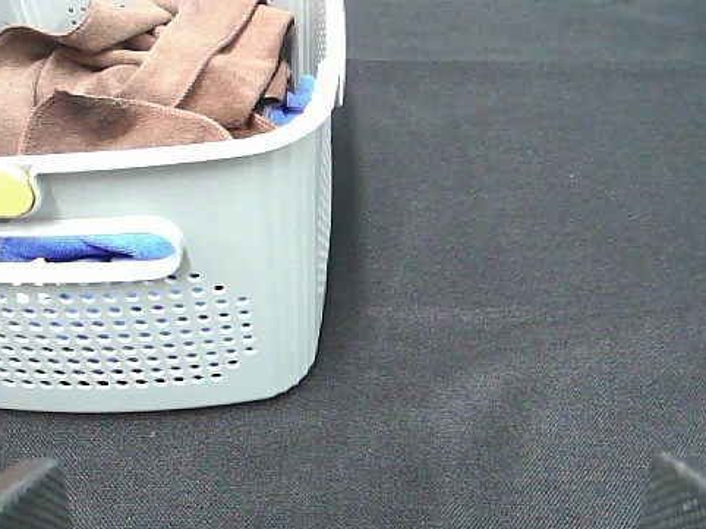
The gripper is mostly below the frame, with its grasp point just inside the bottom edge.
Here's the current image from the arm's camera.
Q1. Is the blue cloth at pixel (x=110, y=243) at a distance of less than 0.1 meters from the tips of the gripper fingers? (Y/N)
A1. N

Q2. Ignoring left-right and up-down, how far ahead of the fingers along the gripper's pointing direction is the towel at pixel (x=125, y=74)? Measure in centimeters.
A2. 42

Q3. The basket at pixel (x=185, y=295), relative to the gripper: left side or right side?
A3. left

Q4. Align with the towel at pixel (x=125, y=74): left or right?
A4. left

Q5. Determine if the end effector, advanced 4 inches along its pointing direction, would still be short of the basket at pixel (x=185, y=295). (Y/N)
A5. Y

